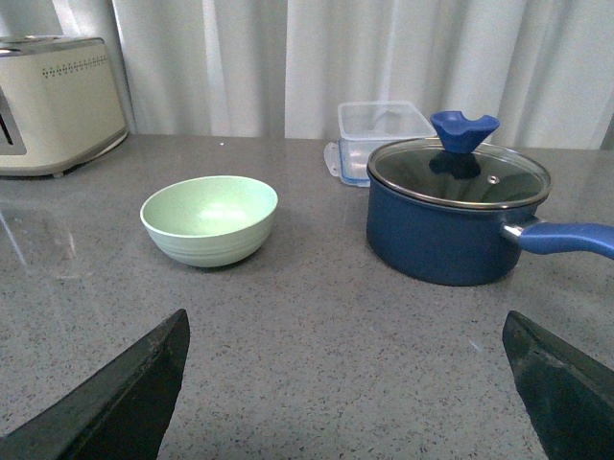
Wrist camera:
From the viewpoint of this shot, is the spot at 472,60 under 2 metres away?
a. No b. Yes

b

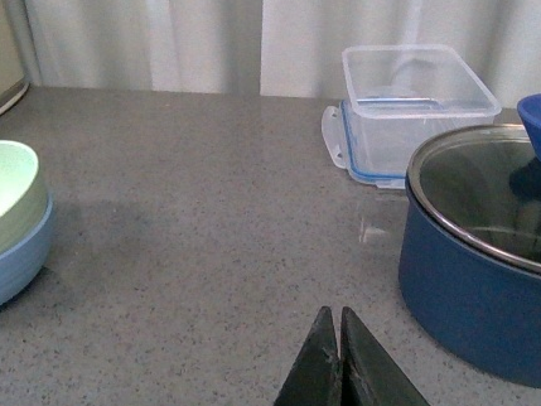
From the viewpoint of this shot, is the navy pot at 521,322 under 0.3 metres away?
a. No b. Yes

b

